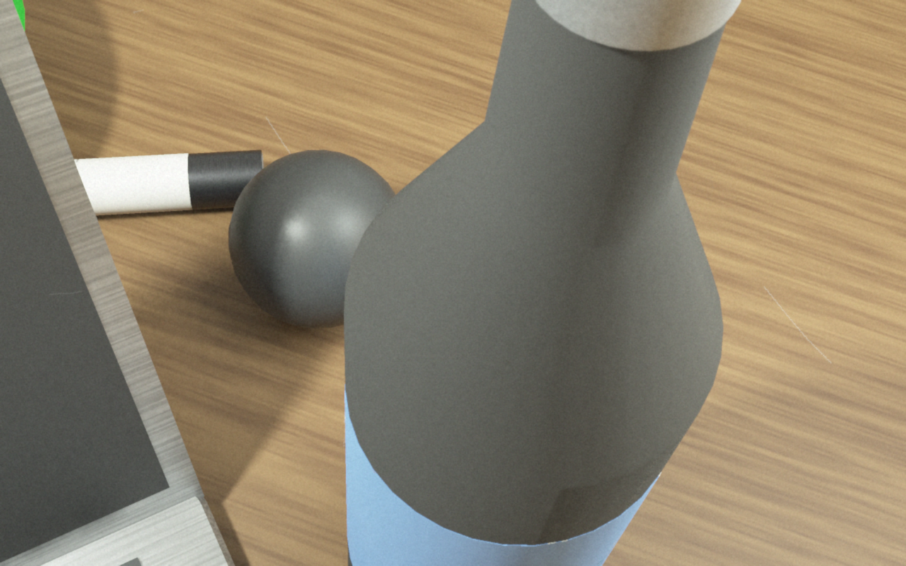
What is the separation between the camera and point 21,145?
304mm

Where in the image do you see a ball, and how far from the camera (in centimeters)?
(304, 233), 39.7 centimeters

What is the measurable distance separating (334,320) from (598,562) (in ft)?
0.48

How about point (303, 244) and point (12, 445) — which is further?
point (303, 244)

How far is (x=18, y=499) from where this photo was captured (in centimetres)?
36.7

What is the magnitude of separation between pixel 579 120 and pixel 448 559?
13.9 centimetres

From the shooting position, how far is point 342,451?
0.42 metres

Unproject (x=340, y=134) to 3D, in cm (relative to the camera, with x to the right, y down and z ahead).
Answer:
(-4.5, -5.9, 48.8)

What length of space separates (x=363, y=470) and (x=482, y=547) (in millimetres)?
33

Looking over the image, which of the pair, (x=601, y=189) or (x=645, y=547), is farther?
(x=645, y=547)

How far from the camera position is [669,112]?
168mm

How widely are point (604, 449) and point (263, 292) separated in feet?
0.68

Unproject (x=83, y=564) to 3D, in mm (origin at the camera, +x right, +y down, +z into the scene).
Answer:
(-116, 89, 388)

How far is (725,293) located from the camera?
0.47 metres

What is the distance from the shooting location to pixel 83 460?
370 mm

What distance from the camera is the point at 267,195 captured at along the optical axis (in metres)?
0.40

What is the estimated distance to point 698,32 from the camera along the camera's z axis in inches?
6.01

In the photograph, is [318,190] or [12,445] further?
[318,190]
